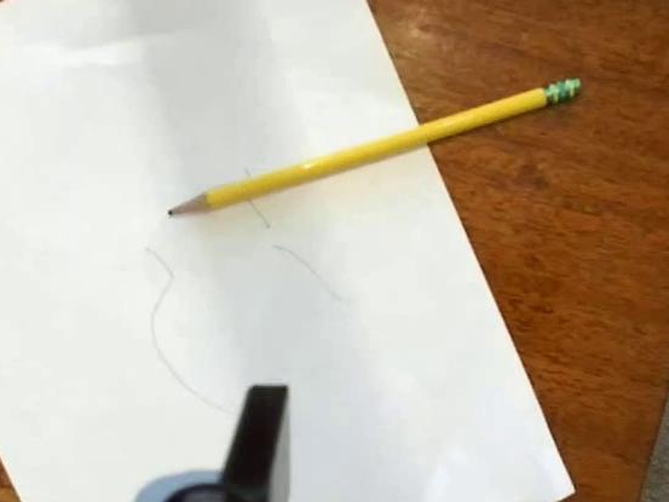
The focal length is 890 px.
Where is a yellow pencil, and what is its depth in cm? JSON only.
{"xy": [375, 150], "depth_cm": 36.1}
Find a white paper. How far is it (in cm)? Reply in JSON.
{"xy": [228, 294], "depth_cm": 36.8}
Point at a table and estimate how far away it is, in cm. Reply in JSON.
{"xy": [603, 271], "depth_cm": 36.6}
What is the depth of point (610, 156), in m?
0.362
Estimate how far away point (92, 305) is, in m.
0.369
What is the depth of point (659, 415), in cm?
37.3
